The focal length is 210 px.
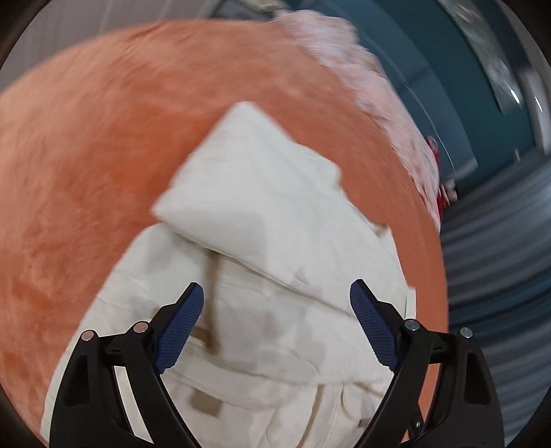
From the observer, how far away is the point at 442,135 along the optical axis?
118.2 cm

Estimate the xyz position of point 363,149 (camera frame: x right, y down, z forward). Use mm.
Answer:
(274, -236, 598)

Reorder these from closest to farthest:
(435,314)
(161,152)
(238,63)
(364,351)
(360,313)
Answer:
(360,313) < (161,152) < (364,351) < (238,63) < (435,314)

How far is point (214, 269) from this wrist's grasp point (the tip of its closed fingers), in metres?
0.062

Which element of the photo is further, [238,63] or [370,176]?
[370,176]

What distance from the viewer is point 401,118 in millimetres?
963

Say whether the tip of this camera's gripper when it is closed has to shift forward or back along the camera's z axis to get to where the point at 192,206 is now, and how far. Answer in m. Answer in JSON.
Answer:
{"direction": "forward", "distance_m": 0.026}

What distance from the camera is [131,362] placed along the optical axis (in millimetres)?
45

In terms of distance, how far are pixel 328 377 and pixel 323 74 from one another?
3.303 ft

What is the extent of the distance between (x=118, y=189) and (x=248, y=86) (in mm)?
302

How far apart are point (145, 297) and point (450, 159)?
79.80 inches

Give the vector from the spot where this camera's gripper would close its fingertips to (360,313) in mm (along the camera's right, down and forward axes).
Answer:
(44, 11, -35)

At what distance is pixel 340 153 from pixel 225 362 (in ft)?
1.530

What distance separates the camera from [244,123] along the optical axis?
0.232 meters

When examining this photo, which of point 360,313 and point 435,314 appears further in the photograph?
point 435,314

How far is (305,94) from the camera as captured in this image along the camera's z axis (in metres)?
0.486

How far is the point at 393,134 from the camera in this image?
986 mm

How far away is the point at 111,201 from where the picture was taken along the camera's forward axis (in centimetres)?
14.2

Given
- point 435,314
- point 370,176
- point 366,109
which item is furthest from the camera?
point 366,109

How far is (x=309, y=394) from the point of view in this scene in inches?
6.96

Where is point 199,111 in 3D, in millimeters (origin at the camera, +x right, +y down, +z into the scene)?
(-101, -150, 239)

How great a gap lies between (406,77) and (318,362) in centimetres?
168.0

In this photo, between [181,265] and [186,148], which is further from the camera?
[186,148]

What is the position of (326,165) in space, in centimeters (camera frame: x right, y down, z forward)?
(8.4, -9.8, 33.4)

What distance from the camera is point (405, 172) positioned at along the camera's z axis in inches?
39.01

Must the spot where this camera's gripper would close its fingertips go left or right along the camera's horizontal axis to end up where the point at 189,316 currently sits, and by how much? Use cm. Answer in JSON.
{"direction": "left", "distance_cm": 4.2}

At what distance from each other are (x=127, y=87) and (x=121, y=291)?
24.0 cm
